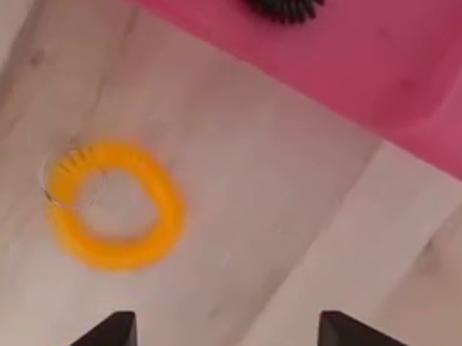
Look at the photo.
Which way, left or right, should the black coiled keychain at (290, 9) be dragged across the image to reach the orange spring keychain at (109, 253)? left
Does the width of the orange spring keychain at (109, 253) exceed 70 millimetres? No.
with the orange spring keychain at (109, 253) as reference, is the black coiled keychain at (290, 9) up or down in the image up
